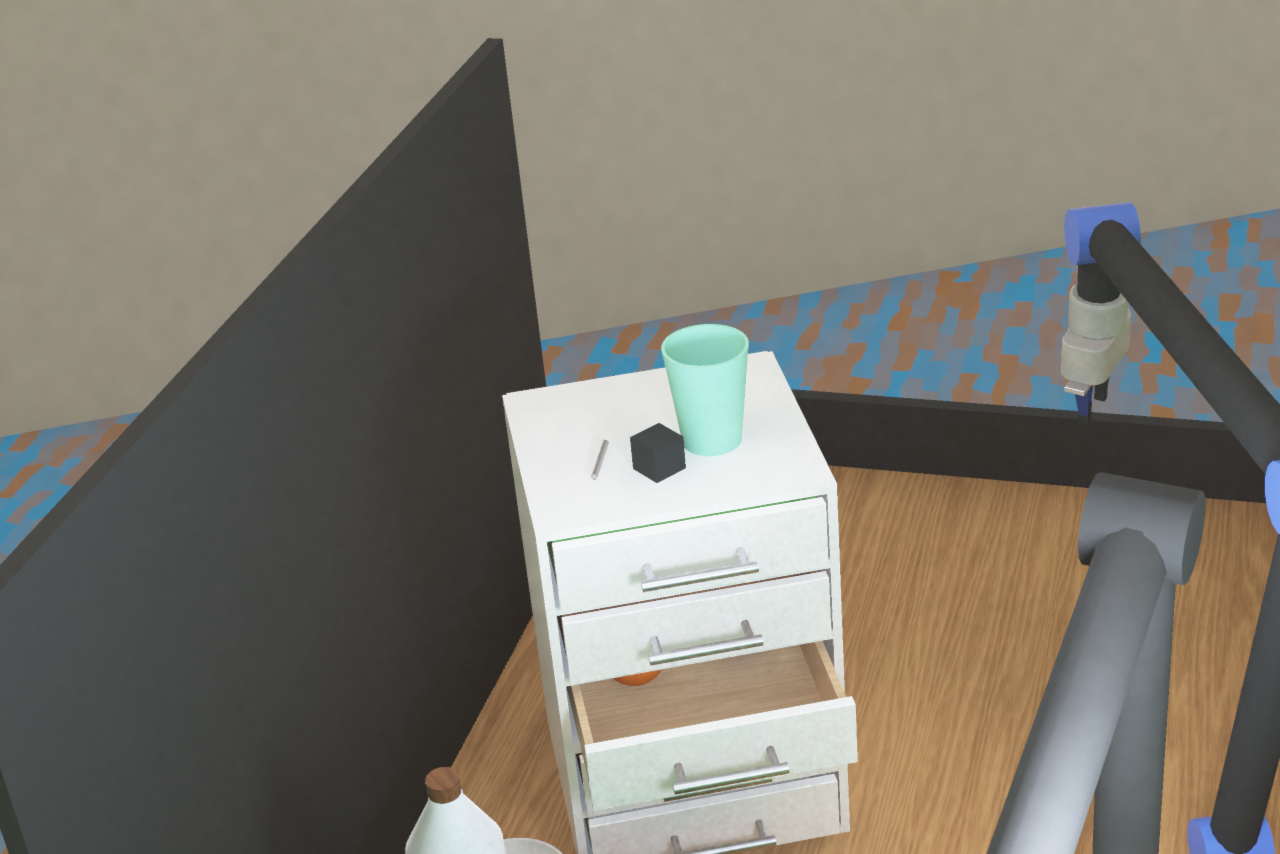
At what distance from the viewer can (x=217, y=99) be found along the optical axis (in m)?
4.438

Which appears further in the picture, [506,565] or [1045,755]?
[506,565]

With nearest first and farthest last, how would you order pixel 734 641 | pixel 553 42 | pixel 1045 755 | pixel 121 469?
pixel 1045 755 < pixel 121 469 < pixel 734 641 < pixel 553 42

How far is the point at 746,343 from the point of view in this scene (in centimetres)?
188.7

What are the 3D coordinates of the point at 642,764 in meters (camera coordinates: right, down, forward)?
(0.002, 0.315, 1.866)

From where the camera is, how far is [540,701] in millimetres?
2315

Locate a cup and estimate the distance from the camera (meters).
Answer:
(708, 385), 1.868 meters

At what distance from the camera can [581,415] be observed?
6.581 ft

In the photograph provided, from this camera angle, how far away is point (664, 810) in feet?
6.629

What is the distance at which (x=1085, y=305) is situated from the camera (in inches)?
81.17

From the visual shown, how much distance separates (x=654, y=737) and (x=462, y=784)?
0.419 meters

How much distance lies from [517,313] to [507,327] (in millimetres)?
39

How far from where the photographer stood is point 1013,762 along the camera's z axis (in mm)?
2160

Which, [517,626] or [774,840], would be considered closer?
[774,840]

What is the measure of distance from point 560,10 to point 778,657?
8.973 feet

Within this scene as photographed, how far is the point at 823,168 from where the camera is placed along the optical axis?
4.847 metres

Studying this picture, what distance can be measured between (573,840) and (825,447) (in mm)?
762

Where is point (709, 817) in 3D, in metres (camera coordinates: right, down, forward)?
(0.071, 0.397, 2.031)
